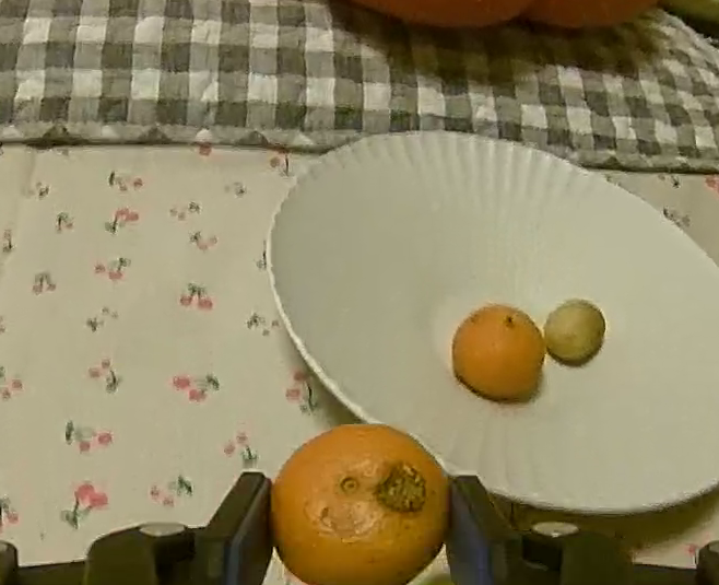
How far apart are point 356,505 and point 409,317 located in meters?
0.20

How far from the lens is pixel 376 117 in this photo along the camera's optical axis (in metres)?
0.43

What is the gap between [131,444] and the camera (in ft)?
0.91

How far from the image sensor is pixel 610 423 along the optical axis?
1.001 ft

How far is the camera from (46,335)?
30.7cm

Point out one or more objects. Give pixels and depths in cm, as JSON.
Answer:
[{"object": "small yellowish fruit", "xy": [575, 330], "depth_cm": 32.9}]

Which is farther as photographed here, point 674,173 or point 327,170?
point 674,173

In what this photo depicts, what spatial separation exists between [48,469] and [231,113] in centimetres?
21.6

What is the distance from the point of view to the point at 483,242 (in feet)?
1.22

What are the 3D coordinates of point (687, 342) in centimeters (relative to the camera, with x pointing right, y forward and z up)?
(14.3, 33.5, -2.2)

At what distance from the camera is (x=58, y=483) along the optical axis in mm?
259

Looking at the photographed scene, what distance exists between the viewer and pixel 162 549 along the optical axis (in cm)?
10.5

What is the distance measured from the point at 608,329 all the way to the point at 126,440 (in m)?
0.21

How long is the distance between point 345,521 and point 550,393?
0.20 m

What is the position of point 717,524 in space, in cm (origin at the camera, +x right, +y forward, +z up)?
(14.0, 28.7, -9.0)

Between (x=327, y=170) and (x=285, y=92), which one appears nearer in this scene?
(x=327, y=170)

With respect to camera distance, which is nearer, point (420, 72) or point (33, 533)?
point (33, 533)

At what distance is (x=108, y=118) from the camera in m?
0.40
